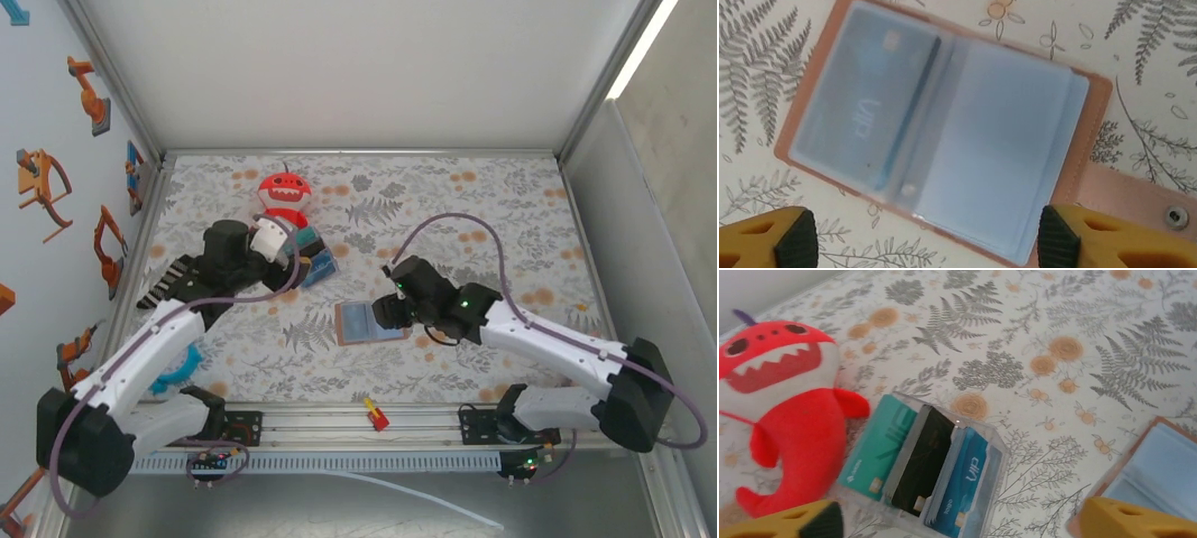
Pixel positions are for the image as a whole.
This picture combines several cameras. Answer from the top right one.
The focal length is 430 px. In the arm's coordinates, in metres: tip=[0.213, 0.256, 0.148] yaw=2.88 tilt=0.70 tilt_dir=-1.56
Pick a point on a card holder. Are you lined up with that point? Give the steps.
Card holder: at (1012, 138)
Where the gripper would land if it went straight down: (982, 189)
Offset right in the image ≈ 0.016 m
Offset up in the image ≈ 0.025 m
Image right, in the arm's axes = (cos(yaw), sin(yaw)) = (cos(2.88), sin(2.88)) = (-0.966, 0.259)
Image up, in the arm's axes = (-sin(yaw), cos(yaw)) = (-0.259, -0.966)
Move = offset right · image right + offset up · image up = 0.016 · (-0.966, 0.259) + 0.025 · (-0.259, -0.966) = (-0.022, -0.020) m
New position = tip + move = (0.213, 0.256) + (-0.022, -0.020) = (0.191, 0.236) m
Length of the move = √((-0.022)² + (-0.020)²) = 0.030 m
Lined up (within 0.02 m)? 0.030 ≥ 0.02, so no
